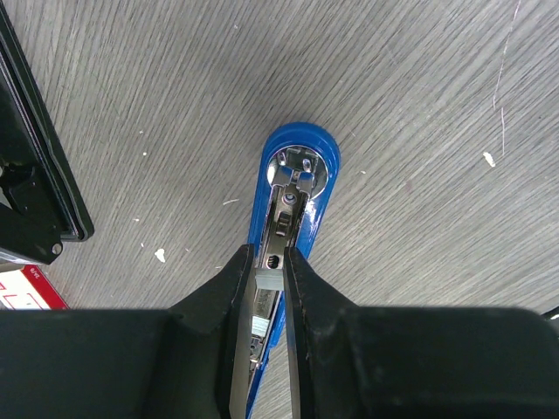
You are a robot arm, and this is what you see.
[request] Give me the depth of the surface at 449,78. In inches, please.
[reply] 5.4 in.
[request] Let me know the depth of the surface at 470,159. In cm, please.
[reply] It's 15.1 cm away.
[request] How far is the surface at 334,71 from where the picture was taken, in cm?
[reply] Close to 14.2 cm.
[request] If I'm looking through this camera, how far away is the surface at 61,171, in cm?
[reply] The surface at 61,171 sits about 18.6 cm away.
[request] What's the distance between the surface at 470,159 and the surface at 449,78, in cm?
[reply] 3.8 cm or so.
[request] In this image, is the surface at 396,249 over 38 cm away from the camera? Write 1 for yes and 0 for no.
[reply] 0
